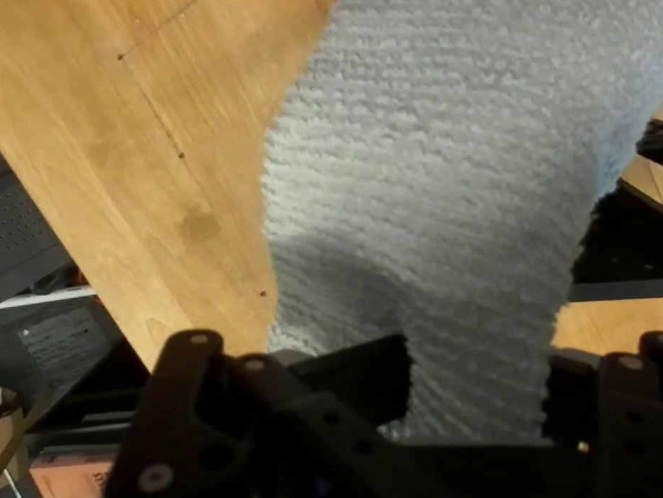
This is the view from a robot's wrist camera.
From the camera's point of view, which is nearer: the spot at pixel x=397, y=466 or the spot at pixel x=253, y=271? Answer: spot at pixel x=397, y=466
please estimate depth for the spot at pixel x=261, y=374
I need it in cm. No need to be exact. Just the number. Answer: 11
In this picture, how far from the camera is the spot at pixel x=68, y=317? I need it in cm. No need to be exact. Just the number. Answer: 166
